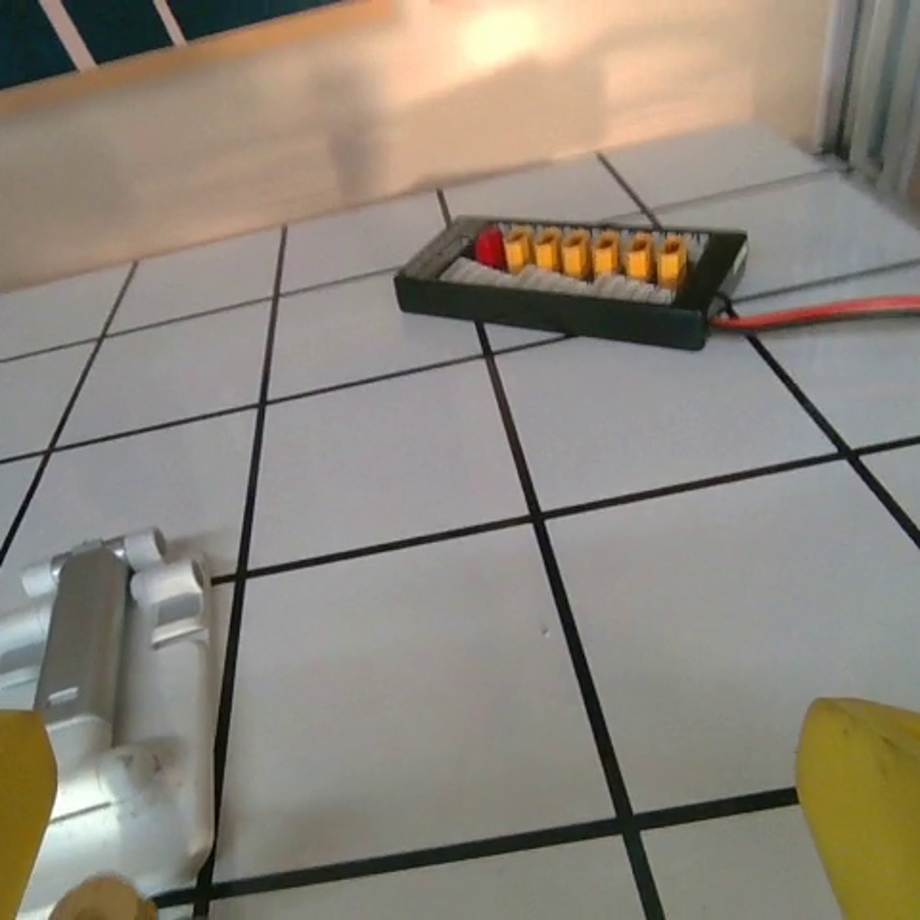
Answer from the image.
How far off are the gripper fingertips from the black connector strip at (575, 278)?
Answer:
Around 27.3 cm.
